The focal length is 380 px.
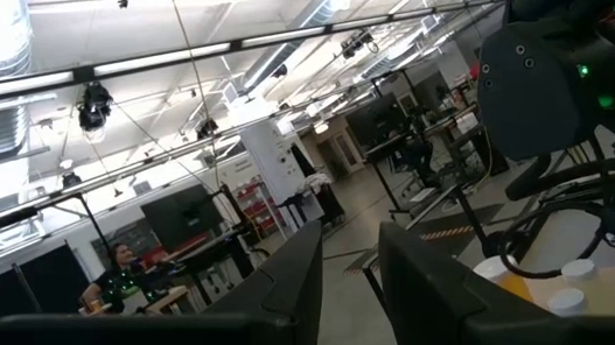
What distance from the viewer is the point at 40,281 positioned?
3.27 metres

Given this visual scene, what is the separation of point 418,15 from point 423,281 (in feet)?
14.78

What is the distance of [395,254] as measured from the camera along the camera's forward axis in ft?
0.29

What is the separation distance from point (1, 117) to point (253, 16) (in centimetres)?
210.3

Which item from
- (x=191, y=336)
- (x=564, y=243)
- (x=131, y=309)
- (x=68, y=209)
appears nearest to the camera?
(x=191, y=336)

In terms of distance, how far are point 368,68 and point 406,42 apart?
1.658 feet

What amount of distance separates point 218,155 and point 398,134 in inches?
87.09

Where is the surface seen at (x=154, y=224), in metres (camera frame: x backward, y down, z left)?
(-2.757, 0.375, 1.103)

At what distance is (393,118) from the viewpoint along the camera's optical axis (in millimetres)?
3018

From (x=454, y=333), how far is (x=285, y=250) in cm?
3.9

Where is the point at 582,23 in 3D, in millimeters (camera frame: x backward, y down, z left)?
(-199, -81, -150)

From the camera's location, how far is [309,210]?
4106mm

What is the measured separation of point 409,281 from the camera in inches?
3.16

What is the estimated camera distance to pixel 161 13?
2880 millimetres

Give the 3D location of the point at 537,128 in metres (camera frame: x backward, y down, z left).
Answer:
(-0.186, -0.022, -0.116)

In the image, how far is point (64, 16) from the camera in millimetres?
2470

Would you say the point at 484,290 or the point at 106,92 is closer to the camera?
the point at 484,290

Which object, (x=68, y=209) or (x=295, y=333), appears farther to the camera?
(x=68, y=209)

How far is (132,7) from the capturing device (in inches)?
105.85

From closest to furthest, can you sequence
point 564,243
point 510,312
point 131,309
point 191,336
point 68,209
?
point 191,336, point 510,312, point 564,243, point 131,309, point 68,209

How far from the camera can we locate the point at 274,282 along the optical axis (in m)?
0.07

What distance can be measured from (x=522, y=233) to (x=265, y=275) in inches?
29.25

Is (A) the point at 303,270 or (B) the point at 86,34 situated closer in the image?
(A) the point at 303,270
